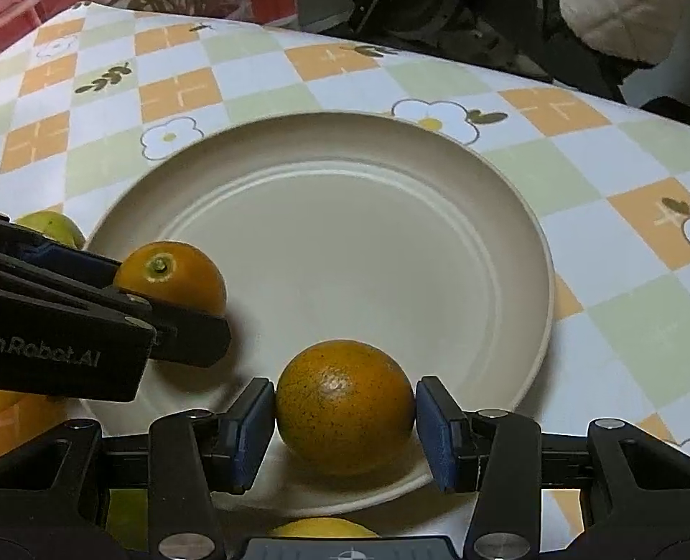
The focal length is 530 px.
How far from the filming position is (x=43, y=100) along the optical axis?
1.199 feet

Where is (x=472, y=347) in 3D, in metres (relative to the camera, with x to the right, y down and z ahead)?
(0.049, 0.026, 0.200)

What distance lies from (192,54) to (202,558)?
0.402 meters

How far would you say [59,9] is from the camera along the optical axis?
76.6 centimetres

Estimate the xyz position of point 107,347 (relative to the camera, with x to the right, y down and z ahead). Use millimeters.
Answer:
(-52, 15, 109)

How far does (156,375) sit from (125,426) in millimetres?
33

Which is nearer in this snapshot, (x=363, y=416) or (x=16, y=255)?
(x=363, y=416)

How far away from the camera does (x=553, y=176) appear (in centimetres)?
27.0

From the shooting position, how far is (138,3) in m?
0.853

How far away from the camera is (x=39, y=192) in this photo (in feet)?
0.959

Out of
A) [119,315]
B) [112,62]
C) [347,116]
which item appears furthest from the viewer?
[112,62]

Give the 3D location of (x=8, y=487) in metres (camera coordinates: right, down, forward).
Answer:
(-0.053, 0.033, 0.068)

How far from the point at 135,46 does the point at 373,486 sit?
1.336 feet

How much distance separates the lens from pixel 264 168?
0.267 metres

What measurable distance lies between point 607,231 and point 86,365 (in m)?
0.235

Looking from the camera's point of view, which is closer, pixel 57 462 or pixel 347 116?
pixel 57 462

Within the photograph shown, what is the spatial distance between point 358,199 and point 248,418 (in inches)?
6.30

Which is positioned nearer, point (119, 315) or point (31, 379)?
point (31, 379)

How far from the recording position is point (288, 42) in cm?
38.2

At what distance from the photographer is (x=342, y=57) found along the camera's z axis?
361mm

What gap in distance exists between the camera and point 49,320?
0.312ft

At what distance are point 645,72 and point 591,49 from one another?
0.498 m

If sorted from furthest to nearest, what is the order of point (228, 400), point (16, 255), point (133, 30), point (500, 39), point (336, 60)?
1. point (500, 39)
2. point (133, 30)
3. point (336, 60)
4. point (228, 400)
5. point (16, 255)
